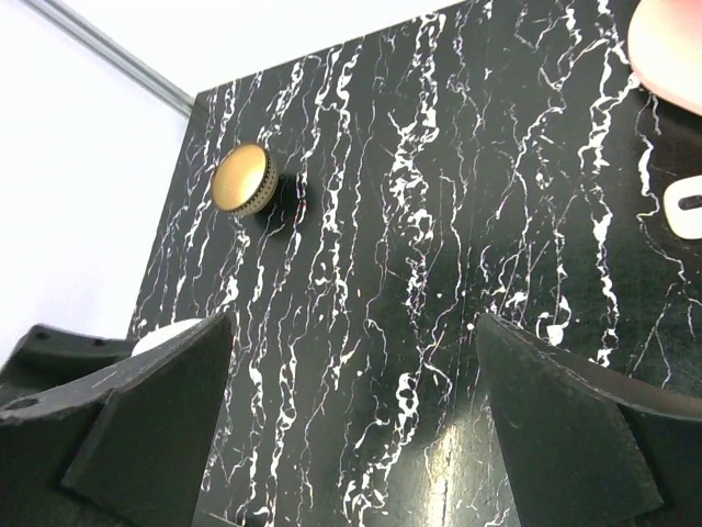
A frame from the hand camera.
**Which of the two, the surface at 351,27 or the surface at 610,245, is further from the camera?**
Looks like the surface at 351,27.

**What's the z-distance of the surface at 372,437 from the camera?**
I'd say 0.456 m.

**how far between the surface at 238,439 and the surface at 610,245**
About 0.479 m, straight-line.

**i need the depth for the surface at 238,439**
Approximately 0.546 m.

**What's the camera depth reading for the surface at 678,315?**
Close to 0.352 m.

